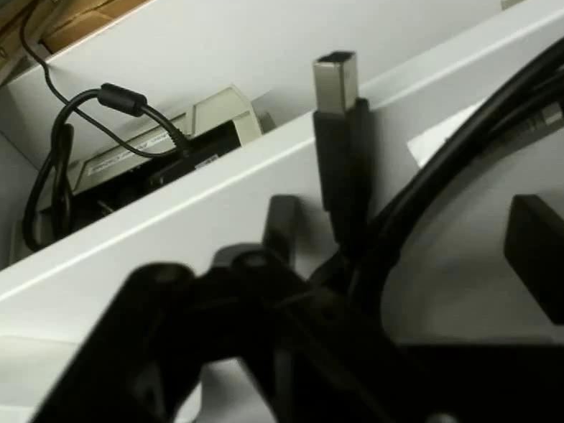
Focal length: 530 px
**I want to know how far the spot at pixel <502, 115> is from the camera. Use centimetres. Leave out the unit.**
12.6

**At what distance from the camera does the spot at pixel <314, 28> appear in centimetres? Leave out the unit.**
43.9

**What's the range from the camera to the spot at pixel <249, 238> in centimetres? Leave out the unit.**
16.5

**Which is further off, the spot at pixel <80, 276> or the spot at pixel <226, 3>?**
spot at pixel <226, 3>

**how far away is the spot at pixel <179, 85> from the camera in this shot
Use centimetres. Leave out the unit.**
45.6

